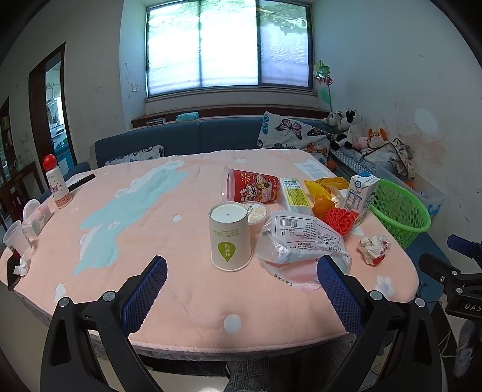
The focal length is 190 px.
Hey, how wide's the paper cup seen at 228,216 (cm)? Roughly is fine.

approx. 5 cm

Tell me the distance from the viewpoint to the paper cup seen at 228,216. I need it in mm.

approx. 244 mm

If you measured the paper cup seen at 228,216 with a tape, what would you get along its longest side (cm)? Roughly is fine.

approx. 10 cm

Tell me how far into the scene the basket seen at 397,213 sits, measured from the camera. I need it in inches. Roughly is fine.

approx. 19 in

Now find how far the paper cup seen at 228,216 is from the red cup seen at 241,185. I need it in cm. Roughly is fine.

approx. 13 cm

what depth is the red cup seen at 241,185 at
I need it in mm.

approx. 358 mm

